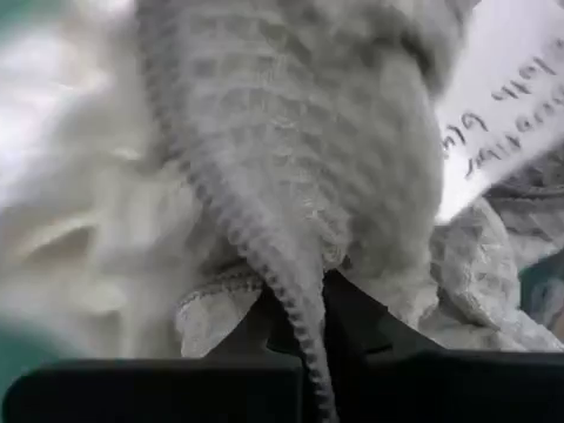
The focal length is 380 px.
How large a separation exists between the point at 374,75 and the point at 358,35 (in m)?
0.01

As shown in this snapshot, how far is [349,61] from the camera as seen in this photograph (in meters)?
0.10

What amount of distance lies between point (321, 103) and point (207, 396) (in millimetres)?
82

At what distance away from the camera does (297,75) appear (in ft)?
0.32

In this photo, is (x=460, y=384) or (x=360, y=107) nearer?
(x=460, y=384)

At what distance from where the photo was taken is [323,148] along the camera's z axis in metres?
0.10

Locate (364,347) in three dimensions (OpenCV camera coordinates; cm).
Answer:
(1.3, 2.2, 6.2)

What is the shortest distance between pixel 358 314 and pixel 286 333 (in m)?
0.02

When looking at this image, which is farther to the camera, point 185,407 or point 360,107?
point 360,107

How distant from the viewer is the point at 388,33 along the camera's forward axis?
0.10 meters

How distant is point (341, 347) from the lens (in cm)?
7.0

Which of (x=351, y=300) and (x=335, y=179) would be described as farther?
(x=335, y=179)

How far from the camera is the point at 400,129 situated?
0.10 meters

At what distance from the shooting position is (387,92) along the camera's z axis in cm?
10.4

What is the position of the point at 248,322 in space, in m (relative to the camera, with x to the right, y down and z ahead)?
(-0.006, 0.020, 0.069)

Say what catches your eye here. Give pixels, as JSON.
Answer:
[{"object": "light grey towel", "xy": [289, 153]}]

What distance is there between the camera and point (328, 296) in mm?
83
